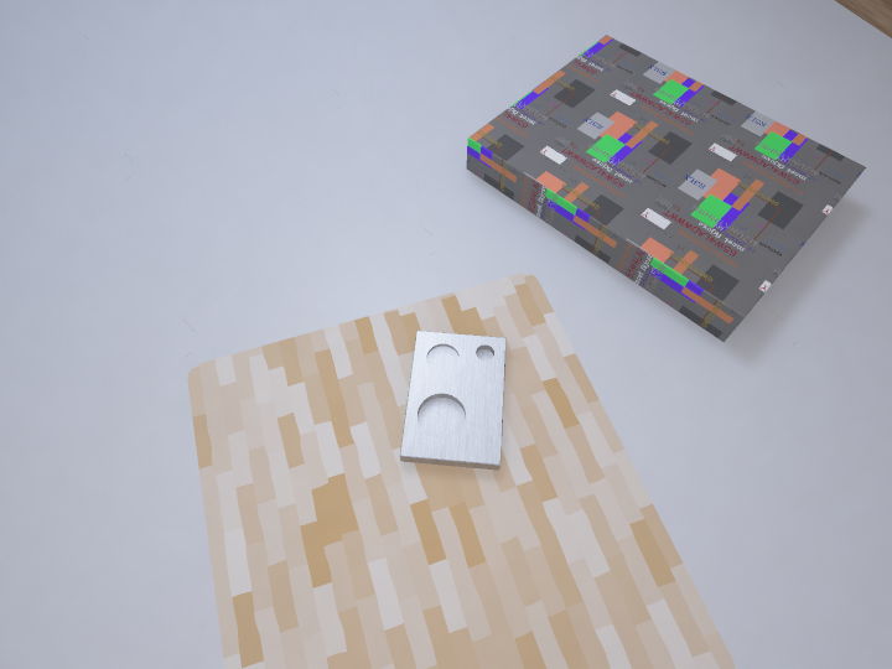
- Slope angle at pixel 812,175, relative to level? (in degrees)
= 0
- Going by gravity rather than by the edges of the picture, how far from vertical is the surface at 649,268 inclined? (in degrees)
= 0
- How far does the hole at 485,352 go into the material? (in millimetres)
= 6
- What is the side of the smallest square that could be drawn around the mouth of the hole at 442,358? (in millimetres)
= 21
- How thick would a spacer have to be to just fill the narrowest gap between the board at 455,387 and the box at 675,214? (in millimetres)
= 103
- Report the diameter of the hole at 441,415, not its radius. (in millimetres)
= 30
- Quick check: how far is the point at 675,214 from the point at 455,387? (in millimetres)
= 199
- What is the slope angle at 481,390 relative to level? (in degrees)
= 0
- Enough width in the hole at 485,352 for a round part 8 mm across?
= Yes.
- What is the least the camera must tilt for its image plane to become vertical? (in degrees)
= 60
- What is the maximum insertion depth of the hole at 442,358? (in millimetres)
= 3
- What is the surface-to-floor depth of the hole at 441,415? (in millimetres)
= 6
